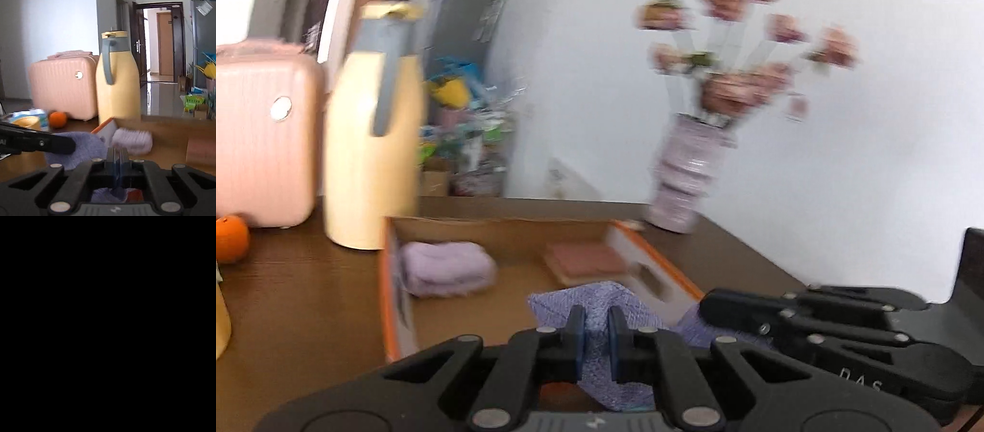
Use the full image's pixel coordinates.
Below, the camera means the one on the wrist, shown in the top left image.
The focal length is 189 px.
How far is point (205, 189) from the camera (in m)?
0.075
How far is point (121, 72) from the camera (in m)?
0.537
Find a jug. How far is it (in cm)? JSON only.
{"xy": [118, 82], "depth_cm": 54.1}
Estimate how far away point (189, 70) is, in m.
4.124
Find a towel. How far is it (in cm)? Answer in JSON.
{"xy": [132, 140], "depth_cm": 45.8}
